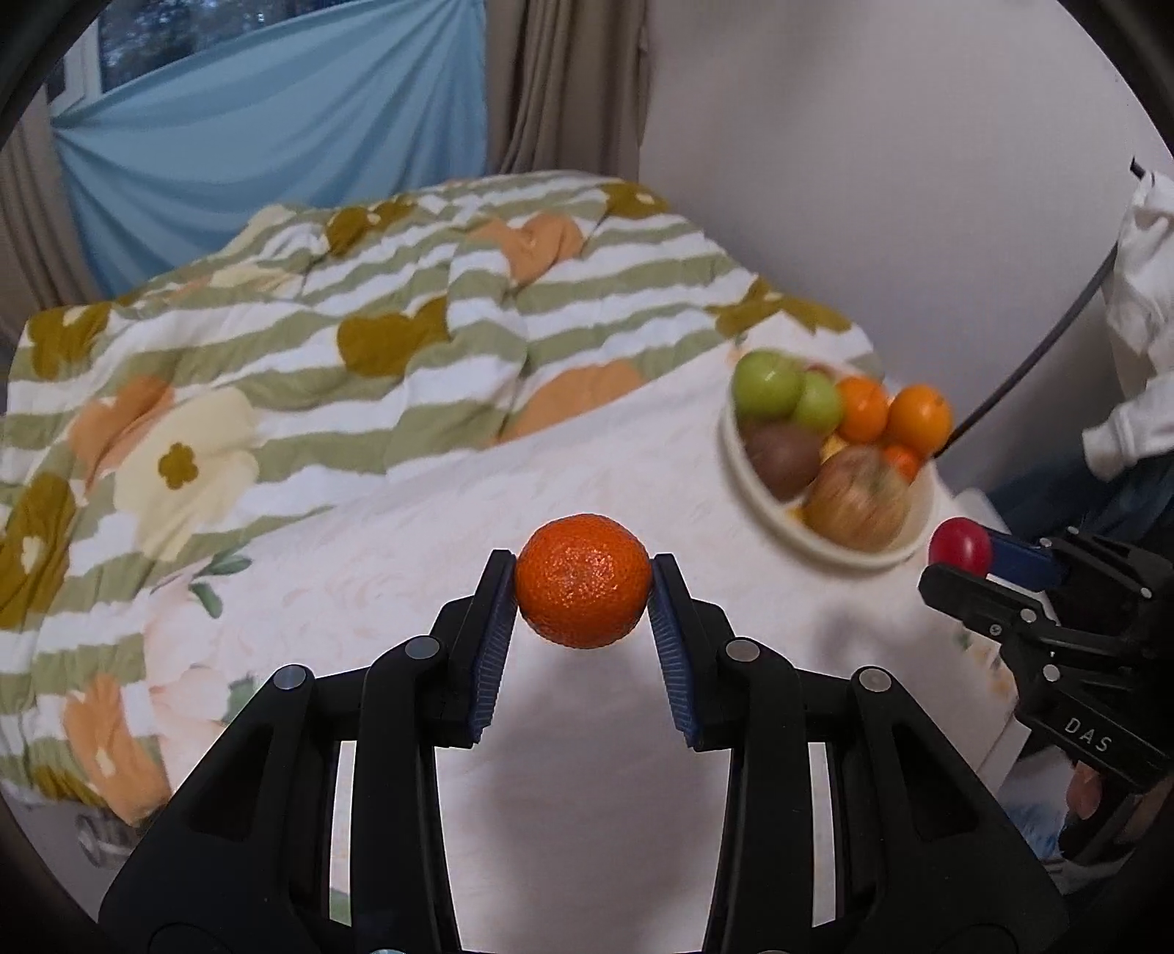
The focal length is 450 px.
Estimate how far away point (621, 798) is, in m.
0.188
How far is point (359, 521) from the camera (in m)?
0.273
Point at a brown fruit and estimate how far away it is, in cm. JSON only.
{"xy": [858, 501], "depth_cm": 23.9}
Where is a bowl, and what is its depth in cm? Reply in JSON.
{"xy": [780, 514], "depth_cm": 26.4}
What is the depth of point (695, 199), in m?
1.066
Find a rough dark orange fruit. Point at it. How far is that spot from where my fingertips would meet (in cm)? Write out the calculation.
Where the fingertips would meet: at (583, 567), depth ≈ 13.1 cm
Rough dark orange fruit: at (585, 574), depth ≈ 10.3 cm
Forward = object depth − fingertip depth = 10.3 − 13.1 = -2.8 cm
Right of the fingertips ≈ 0.0 cm
Down from the fingertips ≈ -0.5 cm
Straight-line distance = √(forward² + right² + down²) = √((-2.8)² + 0.0² + (-0.5)²) = 2.8 cm
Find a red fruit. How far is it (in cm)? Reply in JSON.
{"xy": [960, 541], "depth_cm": 12.4}
